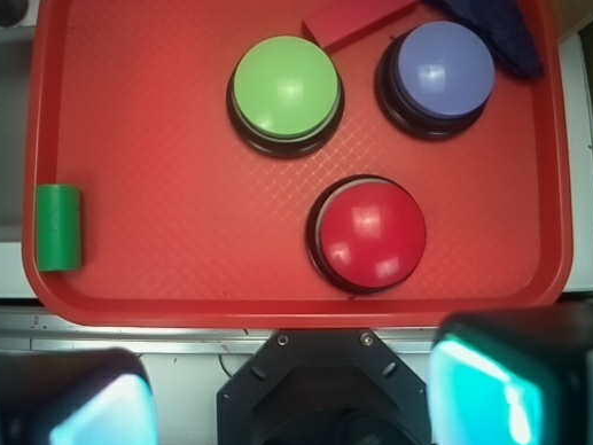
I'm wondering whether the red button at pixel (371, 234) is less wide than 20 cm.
yes
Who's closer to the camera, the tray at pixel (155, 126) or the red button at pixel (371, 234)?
the red button
